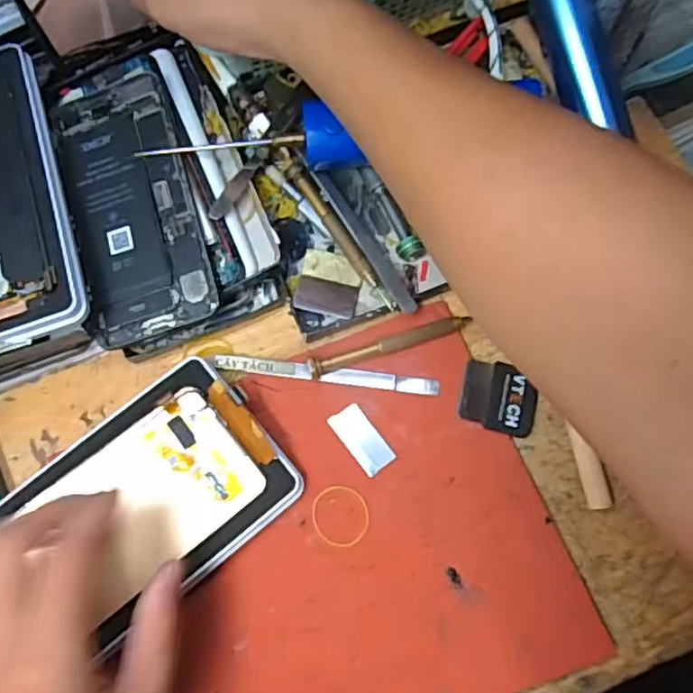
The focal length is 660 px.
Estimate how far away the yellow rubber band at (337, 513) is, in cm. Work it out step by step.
Opposite edges: (339, 485), (339, 550)
Physical size: about 3.5 cm
Apparent size = 550 - 485 = 65 px
Distance = focal length * physical size / apparent size = 660 * 3.5 / 65 = 35.5 cm
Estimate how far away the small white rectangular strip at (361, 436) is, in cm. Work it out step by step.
Opposite edges: (339, 411), (384, 469)
Physical size: about 4.1 cm
Apparent size = sqrt((384 - 339)^2 + (469 - 411)^2) = 73 px
Distance = focal length * physical size / apparent size = 660 * 4.1 / 73 = 37.1 cm
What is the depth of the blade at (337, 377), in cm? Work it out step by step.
Opposite edges: (210, 360), (440, 389)
Physical size: about 13.3 cm
Apparent size = sqrt((440 - 210)^2 + (389 - 360)^2) = 232 px
Distance = focal length * physical size / apparent size = 660 * 13.3 / 232 = 37.8 cm
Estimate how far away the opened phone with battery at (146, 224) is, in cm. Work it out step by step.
Opposite edges: (111, 83), (165, 334)
Physical size: about 15.3 cm
Apparent size = sqrt((165 - 111)^2 + (334 - 83)^2) = 257 px
Distance = focal length * physical size / apparent size = 660 * 15.3 / 257 = 39.3 cm
